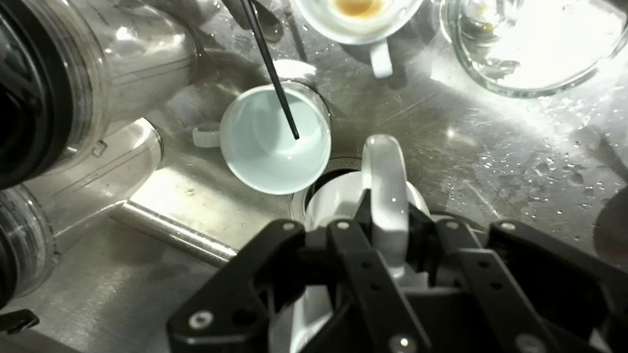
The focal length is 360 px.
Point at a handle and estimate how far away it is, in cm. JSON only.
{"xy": [380, 54], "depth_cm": 24.9}
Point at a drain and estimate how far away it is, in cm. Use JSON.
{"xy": [343, 164], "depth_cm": 35.5}
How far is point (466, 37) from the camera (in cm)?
28.7
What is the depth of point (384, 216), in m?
0.139
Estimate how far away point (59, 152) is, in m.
0.159
